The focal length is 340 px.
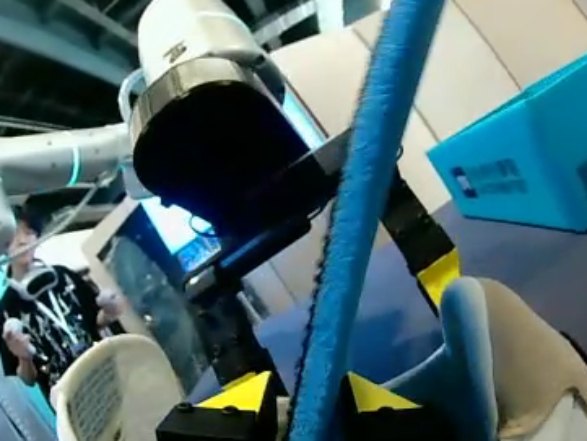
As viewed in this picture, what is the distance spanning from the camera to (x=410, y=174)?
1.968m

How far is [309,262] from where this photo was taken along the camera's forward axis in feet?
6.944

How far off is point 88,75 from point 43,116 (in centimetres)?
88.8

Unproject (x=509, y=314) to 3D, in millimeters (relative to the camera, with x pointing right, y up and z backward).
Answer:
(57, -24, -75)

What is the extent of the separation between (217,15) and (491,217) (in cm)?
45.2

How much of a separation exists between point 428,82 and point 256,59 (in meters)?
2.186

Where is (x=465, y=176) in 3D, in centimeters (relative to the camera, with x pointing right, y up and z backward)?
(26.2, 7.2, -47.6)

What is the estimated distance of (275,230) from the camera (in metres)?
0.184

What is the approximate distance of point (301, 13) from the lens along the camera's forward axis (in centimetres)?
476.1

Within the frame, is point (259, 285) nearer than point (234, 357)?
No

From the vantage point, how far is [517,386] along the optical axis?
65 millimetres

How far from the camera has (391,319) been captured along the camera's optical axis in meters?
0.399

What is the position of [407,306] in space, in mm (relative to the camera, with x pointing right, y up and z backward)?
(142, -106, -400)

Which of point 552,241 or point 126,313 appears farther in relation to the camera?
point 126,313

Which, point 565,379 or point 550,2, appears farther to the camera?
point 550,2

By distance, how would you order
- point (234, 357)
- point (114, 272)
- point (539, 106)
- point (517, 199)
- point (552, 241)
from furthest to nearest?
1. point (114, 272)
2. point (517, 199)
3. point (552, 241)
4. point (539, 106)
5. point (234, 357)

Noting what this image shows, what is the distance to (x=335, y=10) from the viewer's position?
15.401 feet

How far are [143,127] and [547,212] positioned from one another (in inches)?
14.99

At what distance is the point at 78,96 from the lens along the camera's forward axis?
413.8 centimetres

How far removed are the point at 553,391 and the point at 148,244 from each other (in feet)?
8.396

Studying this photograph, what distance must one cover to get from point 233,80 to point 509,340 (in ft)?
0.432

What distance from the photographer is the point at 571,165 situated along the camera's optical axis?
0.786 ft

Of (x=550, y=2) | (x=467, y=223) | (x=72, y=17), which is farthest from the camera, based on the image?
(x=72, y=17)
